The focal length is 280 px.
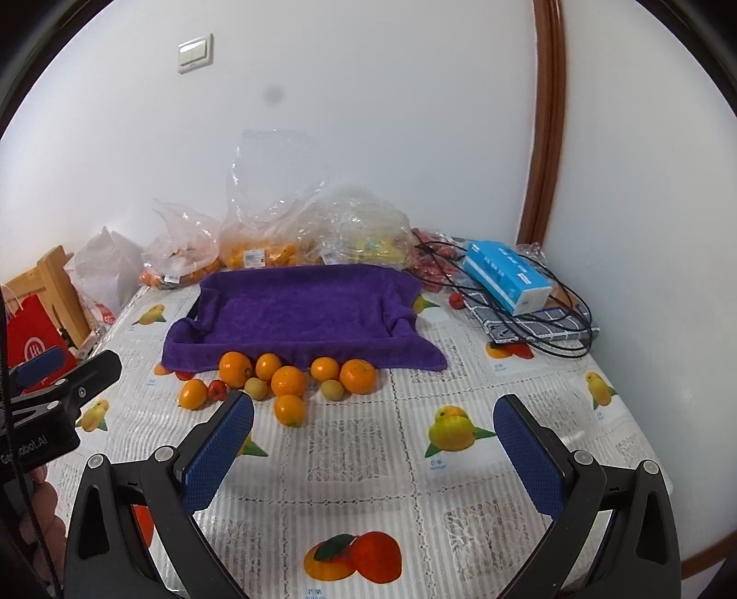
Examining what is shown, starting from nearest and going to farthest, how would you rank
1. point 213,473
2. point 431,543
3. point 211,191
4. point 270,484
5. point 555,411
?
point 213,473 < point 431,543 < point 270,484 < point 555,411 < point 211,191

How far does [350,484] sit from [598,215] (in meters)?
0.61

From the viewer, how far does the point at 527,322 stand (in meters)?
0.41

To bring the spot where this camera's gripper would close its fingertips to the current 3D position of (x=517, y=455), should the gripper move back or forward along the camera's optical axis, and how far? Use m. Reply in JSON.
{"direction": "back", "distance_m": 0.048}

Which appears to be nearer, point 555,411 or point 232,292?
point 555,411

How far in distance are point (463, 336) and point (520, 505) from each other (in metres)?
0.25

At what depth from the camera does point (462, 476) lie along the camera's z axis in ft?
0.77

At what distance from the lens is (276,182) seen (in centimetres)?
42.0

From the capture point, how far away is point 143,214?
539 mm

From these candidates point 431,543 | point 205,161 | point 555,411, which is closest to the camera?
point 431,543

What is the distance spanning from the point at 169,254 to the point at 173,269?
34 millimetres

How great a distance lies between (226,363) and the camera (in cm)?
30.3

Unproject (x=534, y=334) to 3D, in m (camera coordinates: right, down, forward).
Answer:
(0.246, 0.031, 0.387)

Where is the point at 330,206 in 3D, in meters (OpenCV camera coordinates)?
(-0.067, -0.164, 0.409)

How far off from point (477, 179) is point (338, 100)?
1.190 ft

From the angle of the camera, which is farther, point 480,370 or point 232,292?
point 232,292

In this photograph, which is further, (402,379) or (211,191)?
(211,191)

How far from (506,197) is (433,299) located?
37.9 cm

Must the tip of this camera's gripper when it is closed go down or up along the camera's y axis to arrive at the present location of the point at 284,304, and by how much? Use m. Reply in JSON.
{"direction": "up", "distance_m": 0.053}

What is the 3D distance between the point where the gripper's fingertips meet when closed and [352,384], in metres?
0.19

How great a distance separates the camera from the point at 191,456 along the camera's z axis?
0.199 feet

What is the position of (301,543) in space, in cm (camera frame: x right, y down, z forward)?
(-6.3, 19.8, 18.1)

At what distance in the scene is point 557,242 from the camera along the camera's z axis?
0.56 m

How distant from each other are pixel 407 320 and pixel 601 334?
40.8 centimetres

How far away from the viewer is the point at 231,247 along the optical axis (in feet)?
1.63

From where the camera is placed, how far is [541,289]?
40.6cm

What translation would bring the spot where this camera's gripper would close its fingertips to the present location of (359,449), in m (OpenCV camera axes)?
(-0.015, 0.100, 0.135)
